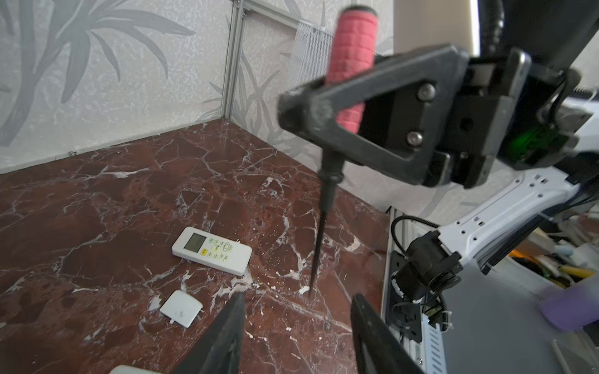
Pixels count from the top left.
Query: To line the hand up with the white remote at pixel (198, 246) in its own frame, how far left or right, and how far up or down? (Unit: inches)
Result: The gripper should go 6.9 in left and 6.8 in down.
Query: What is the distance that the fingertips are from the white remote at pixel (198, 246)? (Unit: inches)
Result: It measures 13.4 in.
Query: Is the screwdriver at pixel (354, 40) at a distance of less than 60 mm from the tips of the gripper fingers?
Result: No
